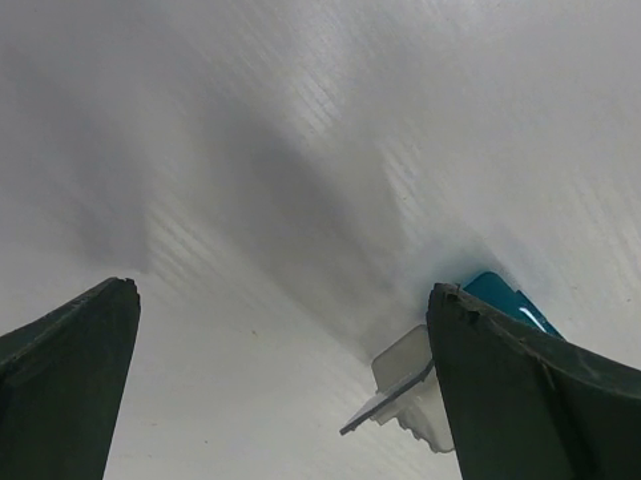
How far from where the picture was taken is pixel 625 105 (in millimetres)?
159

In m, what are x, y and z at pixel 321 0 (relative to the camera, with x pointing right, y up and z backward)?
(0.000, 0.060, -0.130)

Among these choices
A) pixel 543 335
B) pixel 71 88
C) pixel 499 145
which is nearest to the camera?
pixel 543 335

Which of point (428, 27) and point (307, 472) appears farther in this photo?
point (307, 472)

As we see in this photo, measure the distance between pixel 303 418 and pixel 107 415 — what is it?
9.0 centimetres

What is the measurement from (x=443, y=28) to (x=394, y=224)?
0.058 m

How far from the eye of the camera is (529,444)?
3.57 inches

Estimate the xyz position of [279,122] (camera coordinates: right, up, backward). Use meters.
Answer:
(-0.011, 0.032, -0.143)

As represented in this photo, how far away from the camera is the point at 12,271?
0.150 m

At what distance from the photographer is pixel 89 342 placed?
0.360 feet

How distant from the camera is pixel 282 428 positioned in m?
0.197

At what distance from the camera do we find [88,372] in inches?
4.29

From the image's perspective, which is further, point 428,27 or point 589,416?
point 428,27

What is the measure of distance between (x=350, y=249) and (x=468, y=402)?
0.062 m

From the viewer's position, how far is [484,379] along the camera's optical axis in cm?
11.0

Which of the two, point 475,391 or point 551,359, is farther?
point 475,391

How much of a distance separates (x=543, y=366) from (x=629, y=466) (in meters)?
0.024

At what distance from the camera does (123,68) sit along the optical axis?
12.9 cm

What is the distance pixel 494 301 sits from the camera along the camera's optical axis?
17.4 cm

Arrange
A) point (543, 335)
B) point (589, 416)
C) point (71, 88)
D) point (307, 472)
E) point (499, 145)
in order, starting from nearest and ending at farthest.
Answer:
point (589, 416), point (543, 335), point (71, 88), point (499, 145), point (307, 472)

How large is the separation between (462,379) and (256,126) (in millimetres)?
83

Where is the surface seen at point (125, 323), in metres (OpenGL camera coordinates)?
(-0.051, -0.022, -0.135)

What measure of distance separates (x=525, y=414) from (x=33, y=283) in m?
0.137
